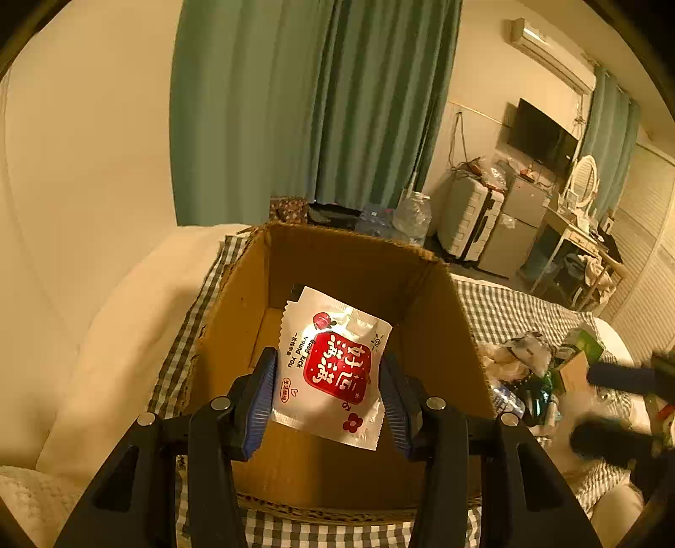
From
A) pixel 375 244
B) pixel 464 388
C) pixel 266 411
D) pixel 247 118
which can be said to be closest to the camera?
pixel 266 411

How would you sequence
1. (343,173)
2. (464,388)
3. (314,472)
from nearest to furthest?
1. (464,388)
2. (314,472)
3. (343,173)

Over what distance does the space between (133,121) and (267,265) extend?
0.331m

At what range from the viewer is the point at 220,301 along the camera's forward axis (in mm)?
203

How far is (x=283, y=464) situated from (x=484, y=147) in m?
2.138

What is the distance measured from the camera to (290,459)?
0.232 meters

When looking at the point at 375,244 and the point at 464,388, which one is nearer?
the point at 464,388

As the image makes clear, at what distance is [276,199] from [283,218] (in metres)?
0.132

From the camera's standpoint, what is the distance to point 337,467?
0.759 feet

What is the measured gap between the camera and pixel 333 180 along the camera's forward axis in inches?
75.44

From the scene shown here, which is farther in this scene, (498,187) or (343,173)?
(343,173)

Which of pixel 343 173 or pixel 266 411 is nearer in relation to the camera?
pixel 266 411

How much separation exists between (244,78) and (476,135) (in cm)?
167.3

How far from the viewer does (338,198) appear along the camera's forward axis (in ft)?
6.606

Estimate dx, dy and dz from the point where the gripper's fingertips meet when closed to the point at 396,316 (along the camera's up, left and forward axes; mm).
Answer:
(-6, -99, 234)

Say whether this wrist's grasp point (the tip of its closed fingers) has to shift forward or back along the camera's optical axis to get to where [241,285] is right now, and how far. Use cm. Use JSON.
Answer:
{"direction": "forward", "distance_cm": 12.0}

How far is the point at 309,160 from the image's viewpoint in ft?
5.772

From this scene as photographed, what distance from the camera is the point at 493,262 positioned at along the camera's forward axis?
1.652m

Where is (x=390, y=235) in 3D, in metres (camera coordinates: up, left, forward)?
(0.334, -0.390, 1.563)

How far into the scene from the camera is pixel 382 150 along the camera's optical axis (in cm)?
172.3

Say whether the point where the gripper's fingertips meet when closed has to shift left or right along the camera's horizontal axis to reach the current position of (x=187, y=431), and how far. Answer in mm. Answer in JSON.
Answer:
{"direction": "left", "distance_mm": 44}

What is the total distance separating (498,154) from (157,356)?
2228 millimetres

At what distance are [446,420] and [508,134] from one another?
219.8cm

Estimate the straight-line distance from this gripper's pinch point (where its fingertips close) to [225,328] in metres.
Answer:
0.127

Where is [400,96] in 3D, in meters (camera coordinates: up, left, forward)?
(1.361, -0.520, 1.419)

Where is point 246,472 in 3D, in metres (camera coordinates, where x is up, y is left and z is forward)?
(-0.191, 0.085, 0.212)

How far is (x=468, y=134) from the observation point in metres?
1.452
